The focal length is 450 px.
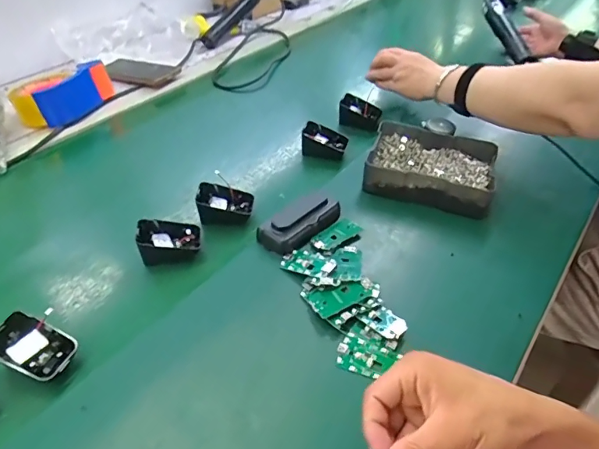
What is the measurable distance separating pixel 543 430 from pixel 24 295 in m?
0.766

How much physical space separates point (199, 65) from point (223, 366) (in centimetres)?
71.4

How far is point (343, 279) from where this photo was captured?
1.506ft

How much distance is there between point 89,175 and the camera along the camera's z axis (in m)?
0.804

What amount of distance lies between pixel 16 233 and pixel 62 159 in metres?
0.144

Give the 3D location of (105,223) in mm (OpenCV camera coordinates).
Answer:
(-364, -2, 842)

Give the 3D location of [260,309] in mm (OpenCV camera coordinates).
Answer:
(-39, 86, 453)

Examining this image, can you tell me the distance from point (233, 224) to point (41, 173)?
415 mm

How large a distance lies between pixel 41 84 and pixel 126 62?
215 mm

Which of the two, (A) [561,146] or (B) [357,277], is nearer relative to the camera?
(B) [357,277]

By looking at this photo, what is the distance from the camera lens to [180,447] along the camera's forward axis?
1.150 feet

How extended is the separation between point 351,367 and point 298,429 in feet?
0.237

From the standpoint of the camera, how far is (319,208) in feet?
1.778

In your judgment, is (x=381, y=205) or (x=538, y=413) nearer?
(x=538, y=413)

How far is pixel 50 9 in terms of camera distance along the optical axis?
1769mm

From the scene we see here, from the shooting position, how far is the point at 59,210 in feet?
2.584

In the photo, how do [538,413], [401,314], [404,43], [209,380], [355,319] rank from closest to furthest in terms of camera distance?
[538,413], [209,380], [355,319], [401,314], [404,43]

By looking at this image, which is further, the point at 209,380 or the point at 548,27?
the point at 548,27

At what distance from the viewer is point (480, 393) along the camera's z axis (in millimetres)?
302

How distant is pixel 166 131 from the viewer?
0.829 metres

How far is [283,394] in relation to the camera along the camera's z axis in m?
0.387

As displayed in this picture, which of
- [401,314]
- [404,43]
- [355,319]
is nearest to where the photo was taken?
[355,319]

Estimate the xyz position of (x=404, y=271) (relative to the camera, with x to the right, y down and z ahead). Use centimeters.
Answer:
(12.0, 5.4, 50.8)
